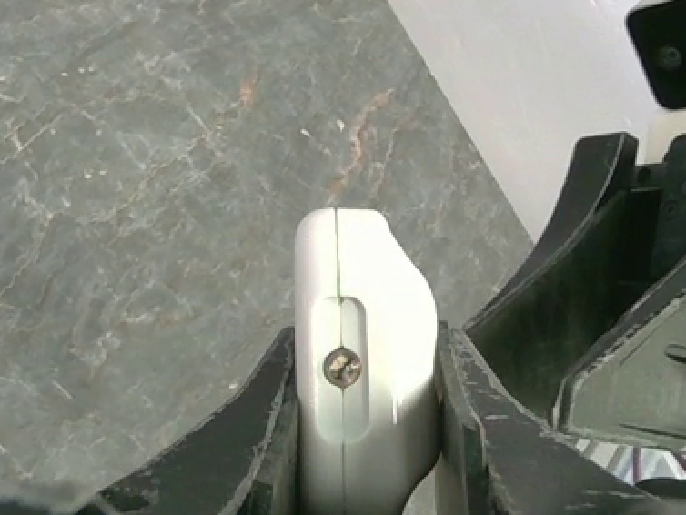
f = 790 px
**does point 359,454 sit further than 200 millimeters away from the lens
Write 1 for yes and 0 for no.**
0

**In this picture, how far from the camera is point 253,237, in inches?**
The depth is 21.6 inches.

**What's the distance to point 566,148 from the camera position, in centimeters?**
79.3 centimeters from the camera.

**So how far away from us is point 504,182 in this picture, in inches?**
Roughly 32.0 inches from the viewpoint.

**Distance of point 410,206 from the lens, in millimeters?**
I'd say 688 millimeters.

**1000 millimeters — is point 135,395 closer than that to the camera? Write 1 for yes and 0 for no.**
1

